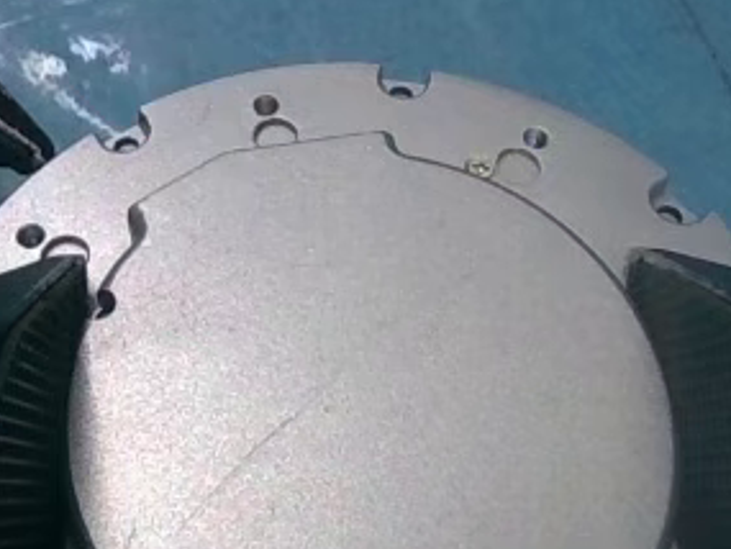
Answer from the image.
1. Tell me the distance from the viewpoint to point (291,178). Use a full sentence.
The z-distance from the camera to point (291,178) is 107 millimetres.
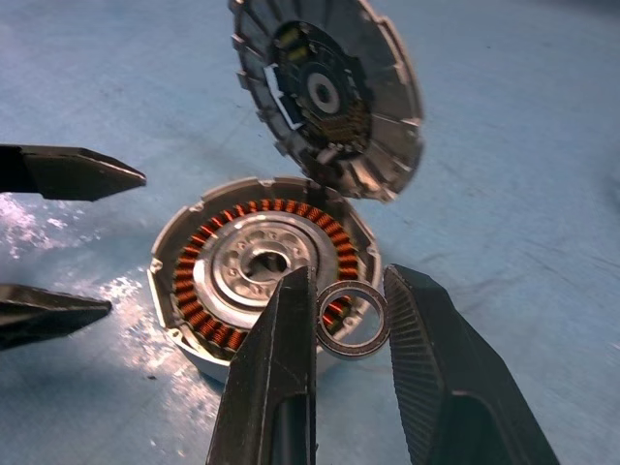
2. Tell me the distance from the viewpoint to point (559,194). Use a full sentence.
The z-distance from the camera to point (559,194) is 221 millimetres.
